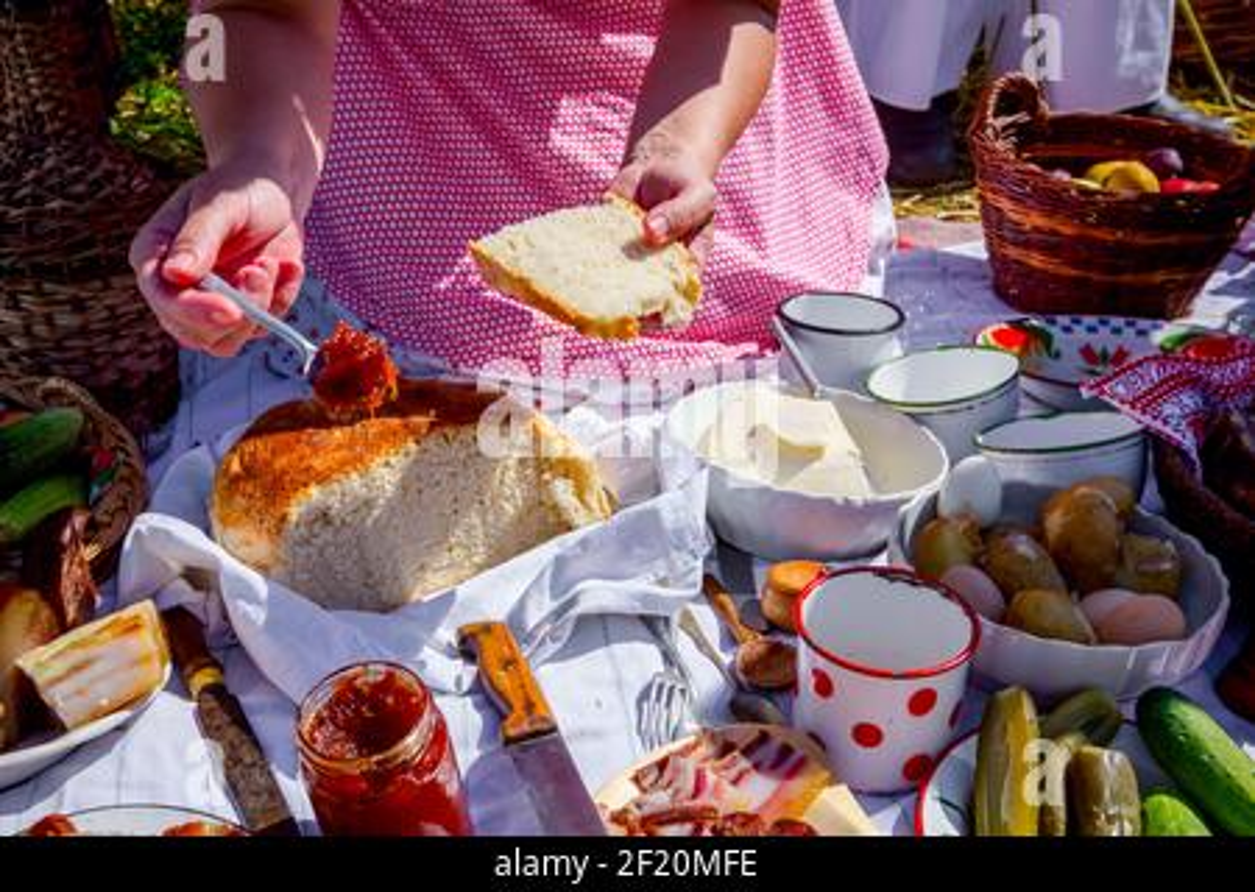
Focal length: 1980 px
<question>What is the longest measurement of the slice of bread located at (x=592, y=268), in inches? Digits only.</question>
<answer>5.6</answer>
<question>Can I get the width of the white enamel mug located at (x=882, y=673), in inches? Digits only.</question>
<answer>3.5</answer>
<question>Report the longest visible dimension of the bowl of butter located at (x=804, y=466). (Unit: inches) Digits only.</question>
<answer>6.7</answer>
